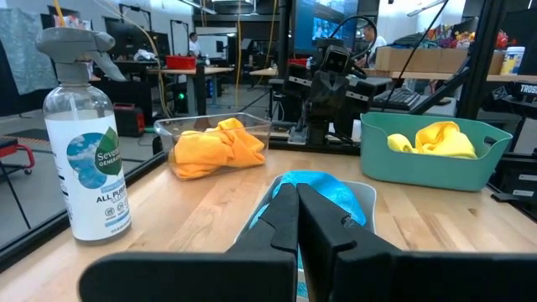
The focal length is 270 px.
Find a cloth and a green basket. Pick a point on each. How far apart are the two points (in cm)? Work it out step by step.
Cloth: at (207, 150), depth: about 56.7 cm
Green basket: at (428, 170), depth: about 52.0 cm
Gap in the image plane: about 43.6 cm
Depth gap = 56.7 - 52.0 = 4.7 cm
Total distance = sqrt(gap in the image plane^2 + depth gap^2) = sqrt(43.6^2 + 4.7^2) = 43.9 cm
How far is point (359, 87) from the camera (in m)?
0.577
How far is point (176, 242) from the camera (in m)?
0.376
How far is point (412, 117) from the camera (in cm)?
65.5
